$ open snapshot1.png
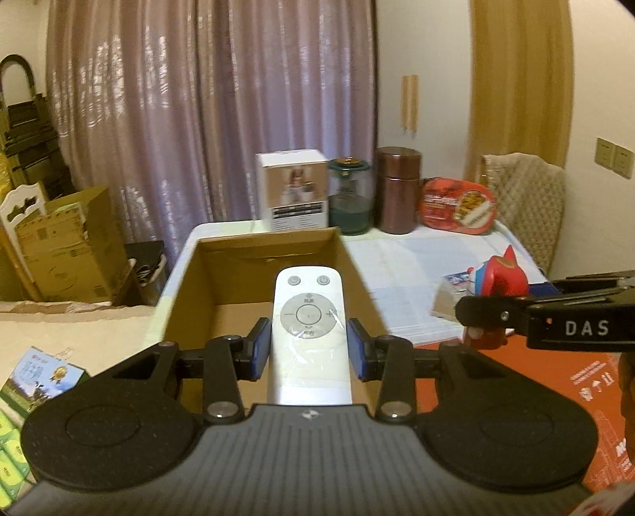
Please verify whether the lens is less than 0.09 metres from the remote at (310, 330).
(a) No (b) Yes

a

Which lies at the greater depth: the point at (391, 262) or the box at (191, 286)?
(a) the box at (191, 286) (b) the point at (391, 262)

b

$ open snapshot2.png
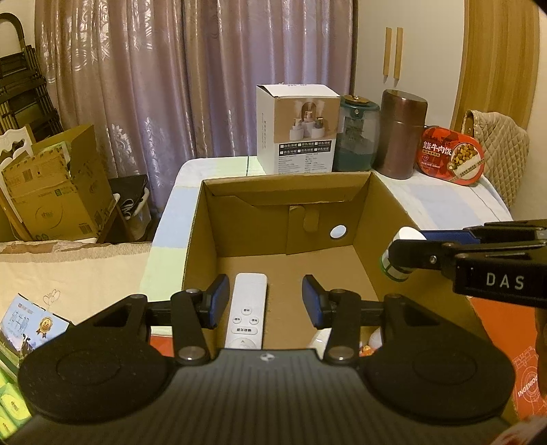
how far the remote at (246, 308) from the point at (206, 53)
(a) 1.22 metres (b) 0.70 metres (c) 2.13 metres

a

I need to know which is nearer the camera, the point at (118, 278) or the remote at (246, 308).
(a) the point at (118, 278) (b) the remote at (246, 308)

b

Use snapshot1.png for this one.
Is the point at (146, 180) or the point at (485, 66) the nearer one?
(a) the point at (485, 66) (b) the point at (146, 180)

a

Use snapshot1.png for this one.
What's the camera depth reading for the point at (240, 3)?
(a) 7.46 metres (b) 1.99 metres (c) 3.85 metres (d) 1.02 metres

d

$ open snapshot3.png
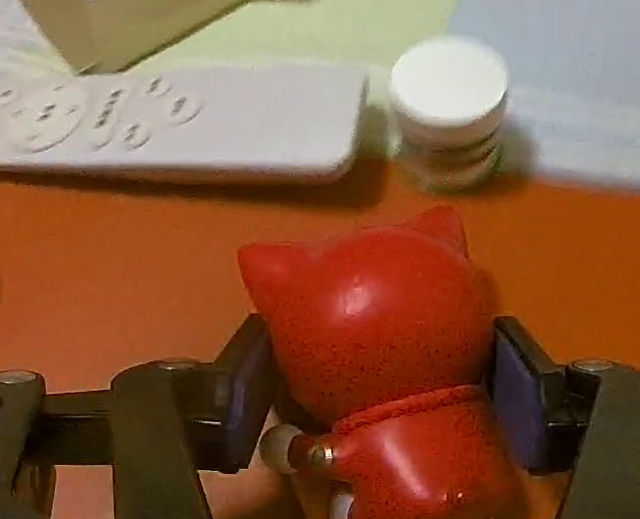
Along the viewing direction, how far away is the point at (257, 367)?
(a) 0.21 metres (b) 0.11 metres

b

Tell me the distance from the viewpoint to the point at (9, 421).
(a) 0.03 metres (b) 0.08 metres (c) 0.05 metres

b

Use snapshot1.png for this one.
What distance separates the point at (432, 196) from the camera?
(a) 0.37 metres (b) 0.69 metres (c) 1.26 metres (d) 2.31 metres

b

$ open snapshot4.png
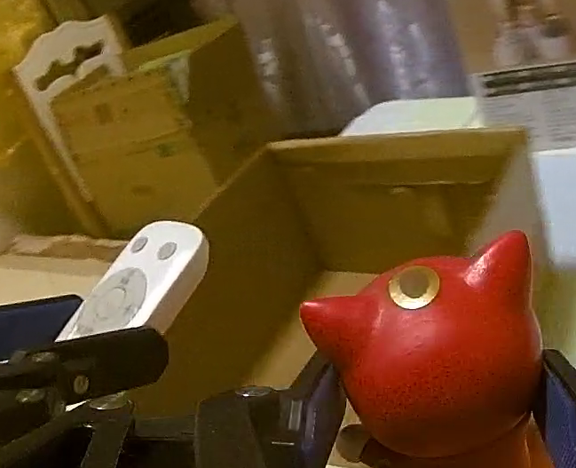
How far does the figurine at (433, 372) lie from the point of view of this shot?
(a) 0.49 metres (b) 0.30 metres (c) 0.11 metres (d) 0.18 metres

c

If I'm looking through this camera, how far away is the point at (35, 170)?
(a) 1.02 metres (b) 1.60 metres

b

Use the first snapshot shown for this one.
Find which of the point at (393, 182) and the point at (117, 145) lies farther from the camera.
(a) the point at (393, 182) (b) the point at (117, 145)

b

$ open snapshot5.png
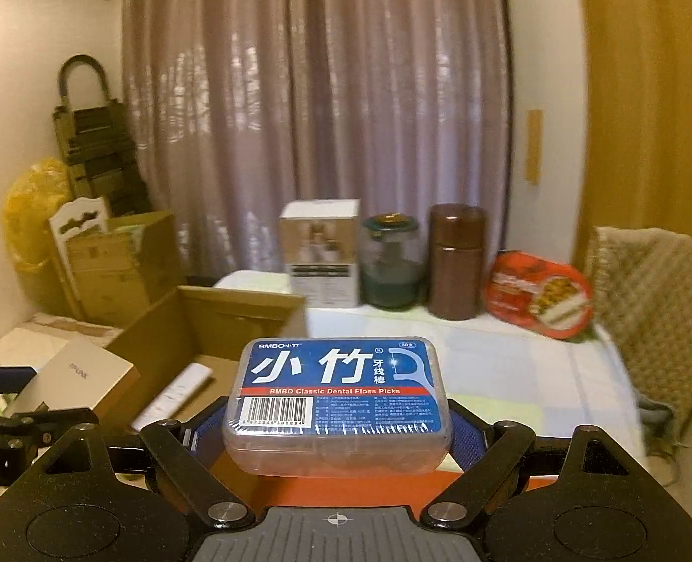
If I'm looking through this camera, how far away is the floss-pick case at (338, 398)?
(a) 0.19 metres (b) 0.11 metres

b

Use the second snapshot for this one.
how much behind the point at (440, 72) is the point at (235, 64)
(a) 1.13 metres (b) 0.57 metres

b

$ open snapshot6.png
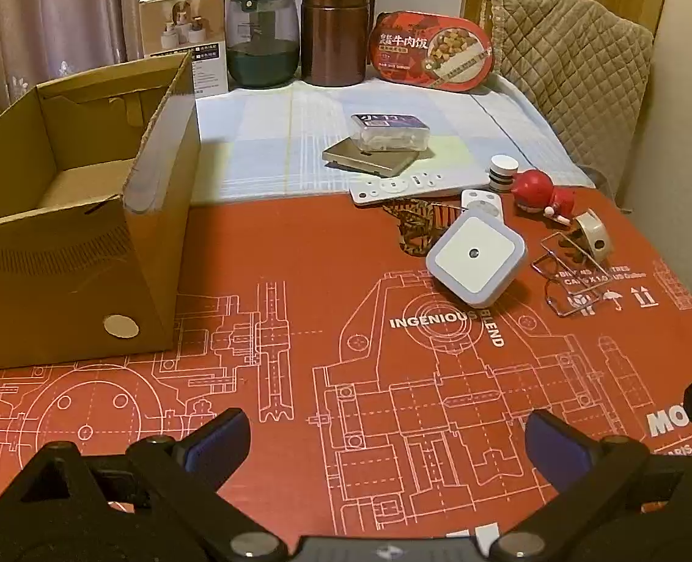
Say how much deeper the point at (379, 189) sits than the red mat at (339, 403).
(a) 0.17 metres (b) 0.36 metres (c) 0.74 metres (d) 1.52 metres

a

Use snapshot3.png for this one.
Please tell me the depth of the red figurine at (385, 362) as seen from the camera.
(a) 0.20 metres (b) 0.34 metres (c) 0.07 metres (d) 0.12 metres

d

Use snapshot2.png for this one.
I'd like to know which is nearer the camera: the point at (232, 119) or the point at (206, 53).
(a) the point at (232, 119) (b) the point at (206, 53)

b

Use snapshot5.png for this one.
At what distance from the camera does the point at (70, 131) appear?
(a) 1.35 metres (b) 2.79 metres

a

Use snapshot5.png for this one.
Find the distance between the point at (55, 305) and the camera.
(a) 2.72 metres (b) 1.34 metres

b

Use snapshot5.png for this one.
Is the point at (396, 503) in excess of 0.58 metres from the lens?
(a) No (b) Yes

a

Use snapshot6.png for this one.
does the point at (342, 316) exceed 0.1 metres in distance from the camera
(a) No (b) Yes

b

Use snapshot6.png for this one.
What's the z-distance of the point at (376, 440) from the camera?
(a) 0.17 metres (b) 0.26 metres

b

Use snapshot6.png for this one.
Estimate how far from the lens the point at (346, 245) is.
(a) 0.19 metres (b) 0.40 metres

b

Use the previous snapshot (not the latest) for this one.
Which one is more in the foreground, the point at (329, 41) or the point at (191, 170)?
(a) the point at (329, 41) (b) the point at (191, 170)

a

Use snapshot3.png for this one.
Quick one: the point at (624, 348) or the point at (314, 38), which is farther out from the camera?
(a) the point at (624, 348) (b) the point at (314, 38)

b

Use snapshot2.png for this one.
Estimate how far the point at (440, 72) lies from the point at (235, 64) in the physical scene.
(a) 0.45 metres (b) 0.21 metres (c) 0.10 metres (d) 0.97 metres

d

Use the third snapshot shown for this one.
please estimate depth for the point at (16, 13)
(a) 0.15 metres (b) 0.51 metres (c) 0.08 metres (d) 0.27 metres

d

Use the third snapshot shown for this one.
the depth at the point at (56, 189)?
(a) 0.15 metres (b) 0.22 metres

b

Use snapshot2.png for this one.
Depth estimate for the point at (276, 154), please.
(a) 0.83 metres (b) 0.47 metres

b

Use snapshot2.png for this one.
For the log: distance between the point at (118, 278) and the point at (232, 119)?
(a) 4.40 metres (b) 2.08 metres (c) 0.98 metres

c

